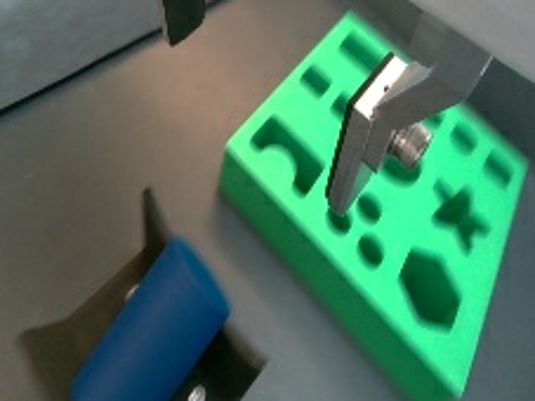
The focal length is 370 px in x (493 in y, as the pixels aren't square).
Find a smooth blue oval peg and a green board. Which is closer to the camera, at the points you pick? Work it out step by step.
Smooth blue oval peg: pixel (161, 333), depth ≈ 21.6 cm
Green board: pixel (408, 272), depth ≈ 33.2 cm
Compare the depths: 21.6 < 33.2
Closer to the camera: smooth blue oval peg
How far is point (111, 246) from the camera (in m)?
0.31
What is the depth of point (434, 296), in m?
0.32
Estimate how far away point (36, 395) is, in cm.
25.6
